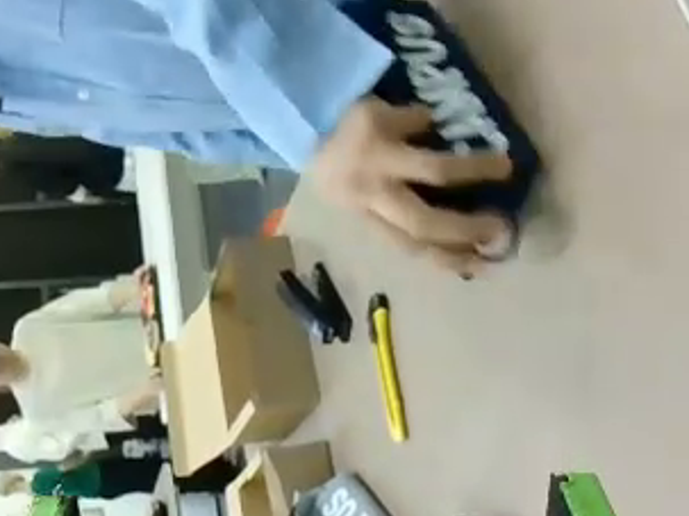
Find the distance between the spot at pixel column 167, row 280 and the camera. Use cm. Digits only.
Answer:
260.6
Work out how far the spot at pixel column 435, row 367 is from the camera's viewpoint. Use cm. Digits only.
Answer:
71.6
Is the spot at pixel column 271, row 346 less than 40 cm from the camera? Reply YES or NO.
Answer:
NO
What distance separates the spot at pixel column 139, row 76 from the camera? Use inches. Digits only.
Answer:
31.5
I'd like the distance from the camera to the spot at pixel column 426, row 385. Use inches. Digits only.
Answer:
28.8
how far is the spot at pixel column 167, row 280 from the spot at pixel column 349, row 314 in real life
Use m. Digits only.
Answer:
1.786
